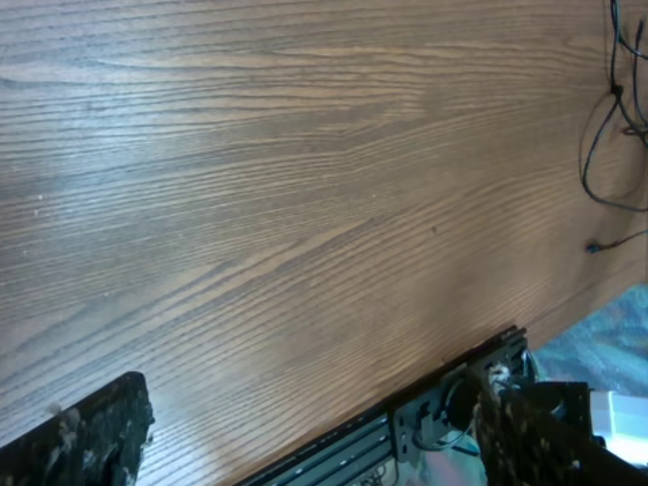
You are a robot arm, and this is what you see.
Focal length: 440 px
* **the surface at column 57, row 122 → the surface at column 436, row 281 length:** 15.8 inches
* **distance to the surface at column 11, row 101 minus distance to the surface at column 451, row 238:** -9.5 inches
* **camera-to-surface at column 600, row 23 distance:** 24.9 inches
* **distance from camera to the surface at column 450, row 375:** 19.9 inches
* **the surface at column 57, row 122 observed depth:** 11.4 inches
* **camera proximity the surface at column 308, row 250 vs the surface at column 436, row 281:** the surface at column 308, row 250
